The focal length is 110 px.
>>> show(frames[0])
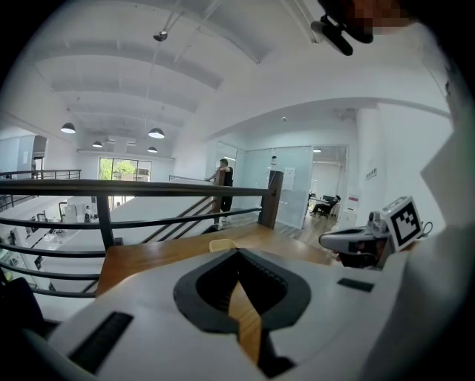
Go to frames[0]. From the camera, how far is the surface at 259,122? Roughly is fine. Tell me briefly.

The depth of the surface at 259,122 is 1.8 meters.

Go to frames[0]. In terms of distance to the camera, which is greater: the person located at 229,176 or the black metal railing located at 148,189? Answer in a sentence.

Of the person located at 229,176 and the black metal railing located at 148,189, the camera is farther from the person.

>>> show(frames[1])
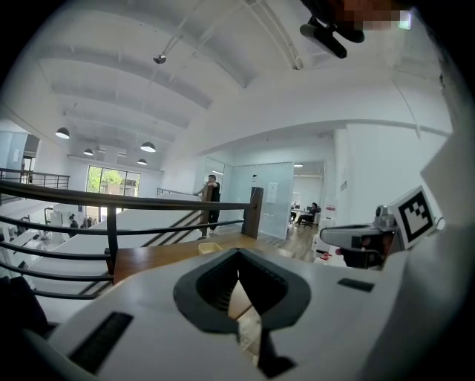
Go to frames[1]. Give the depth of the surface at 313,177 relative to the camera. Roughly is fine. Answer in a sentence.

Measured from the camera, the surface at 313,177 is 4.9 meters away.

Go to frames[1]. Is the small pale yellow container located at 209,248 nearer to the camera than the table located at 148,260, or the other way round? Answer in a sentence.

For the table located at 148,260 versus the small pale yellow container located at 209,248, closer to the camera is the table.

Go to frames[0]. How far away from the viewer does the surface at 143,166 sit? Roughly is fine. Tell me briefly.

The depth at the surface at 143,166 is 4.7 meters.

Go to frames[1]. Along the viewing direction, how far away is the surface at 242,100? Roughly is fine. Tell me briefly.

The depth at the surface at 242,100 is 2.1 meters.

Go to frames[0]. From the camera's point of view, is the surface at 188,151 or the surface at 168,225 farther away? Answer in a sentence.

Comparing the surface at 188,151 and the surface at 168,225, the more distant object is the surface at 188,151.

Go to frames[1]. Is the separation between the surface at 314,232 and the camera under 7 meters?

Yes.

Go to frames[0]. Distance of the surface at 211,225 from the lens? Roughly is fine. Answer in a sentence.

From the lens, the surface at 211,225 is about 2.5 meters away.

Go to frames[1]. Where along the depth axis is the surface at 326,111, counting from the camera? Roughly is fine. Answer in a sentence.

Looking through the camera, the surface at 326,111 is about 1.0 meters away.

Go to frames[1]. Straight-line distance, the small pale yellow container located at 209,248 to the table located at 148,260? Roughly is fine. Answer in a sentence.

Measured in 3D, the distance from the small pale yellow container located at 209,248 to the table located at 148,260 is 0.4 meters.

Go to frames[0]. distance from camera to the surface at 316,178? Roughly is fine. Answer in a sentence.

The surface at 316,178 lies at roughly 4.7 meters from the camera.

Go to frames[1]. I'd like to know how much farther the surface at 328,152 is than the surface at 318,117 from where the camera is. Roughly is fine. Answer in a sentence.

The additional distance from the camera to the surface at 328,152, beyond the surface at 318,117, is 1.3 meters.

